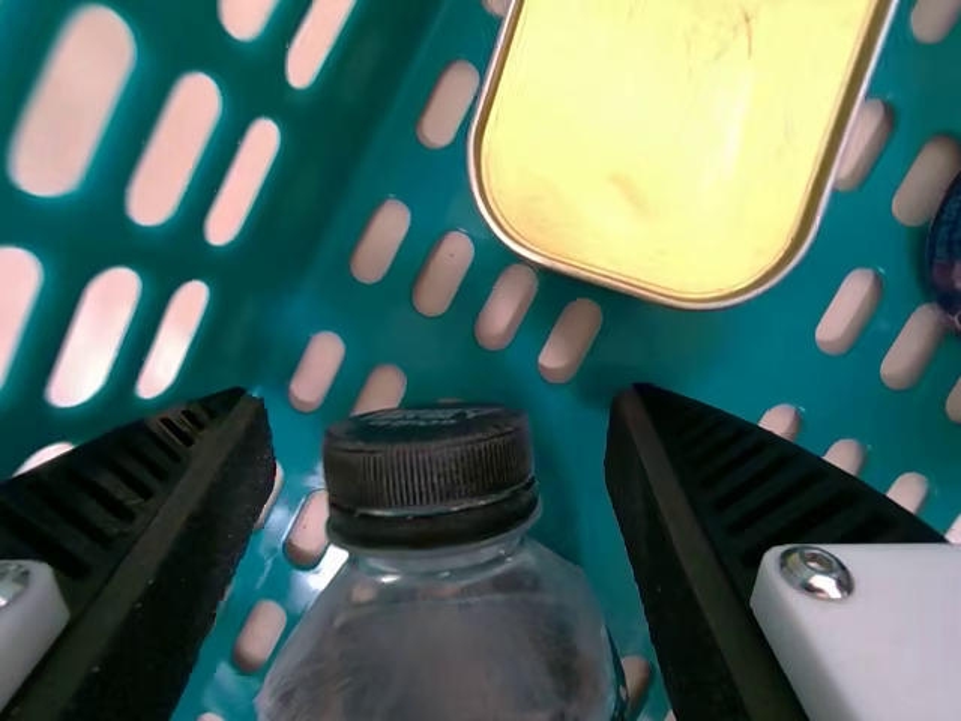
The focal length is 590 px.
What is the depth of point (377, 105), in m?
0.136
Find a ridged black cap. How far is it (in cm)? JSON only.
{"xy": [428, 467], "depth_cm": 9.4}
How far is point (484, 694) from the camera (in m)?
0.089
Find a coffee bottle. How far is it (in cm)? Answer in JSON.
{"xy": [443, 648], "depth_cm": 9.3}
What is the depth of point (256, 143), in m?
0.108
